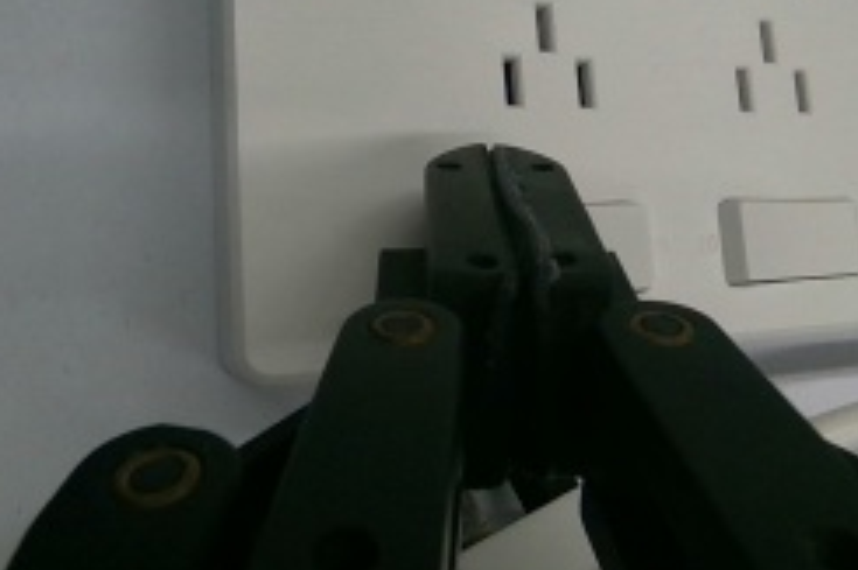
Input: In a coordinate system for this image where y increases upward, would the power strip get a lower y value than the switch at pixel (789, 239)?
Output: No
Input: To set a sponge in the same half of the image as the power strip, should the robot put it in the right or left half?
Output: Right
